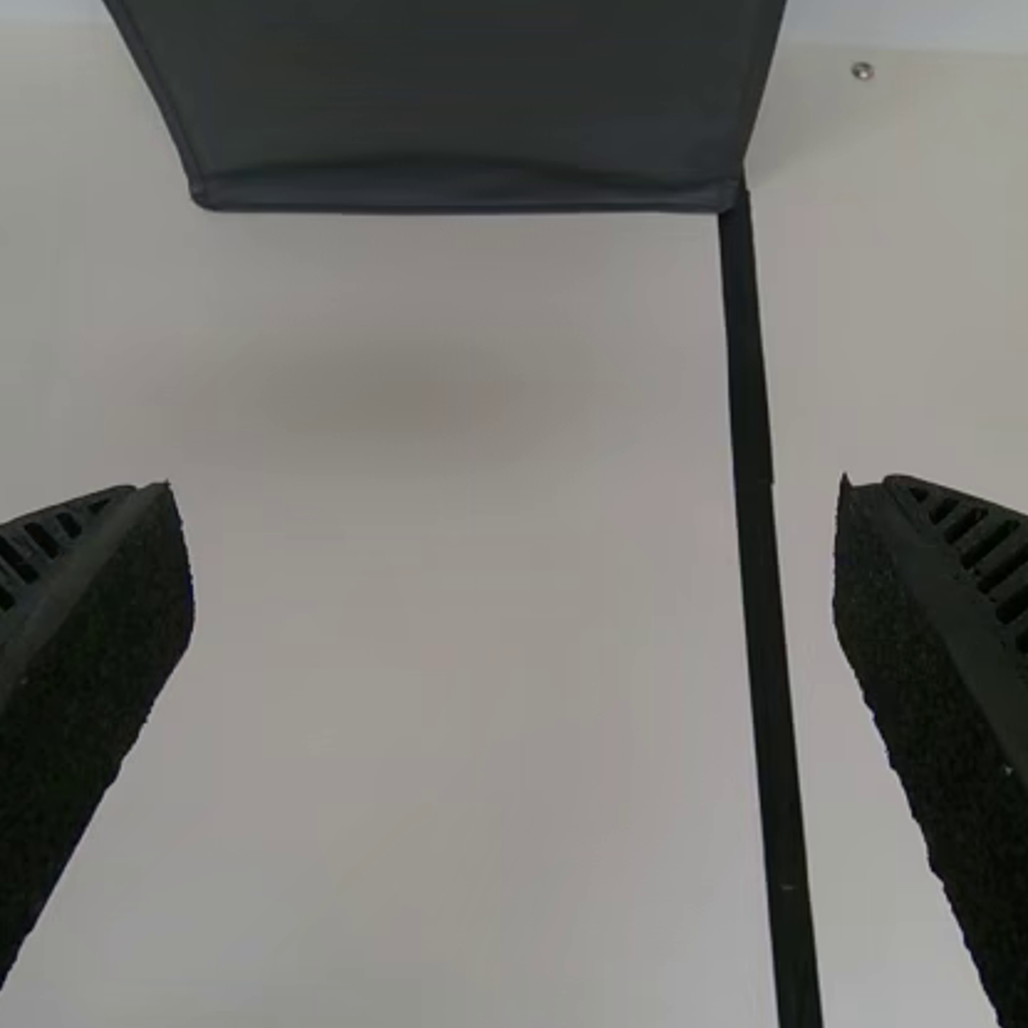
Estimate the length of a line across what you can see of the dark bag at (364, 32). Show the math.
Actual span ≈ 29.1 cm
Edge pixels: (120, 32), (779, 32)
Apparent span = 779 - 120 = 659 px
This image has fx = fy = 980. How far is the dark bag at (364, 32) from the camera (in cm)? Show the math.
Distance from the camera = focal length × actual span / apparent span = 980 × 29.1 / 659 = 43.3 cm
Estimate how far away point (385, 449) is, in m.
0.470
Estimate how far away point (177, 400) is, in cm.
47.6
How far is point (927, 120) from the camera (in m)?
0.574
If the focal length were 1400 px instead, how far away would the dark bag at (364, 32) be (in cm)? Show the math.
Distance from the camera = focal length × actual span / apparent span = 1400 × 29.1 / 659 = 61.8 cm
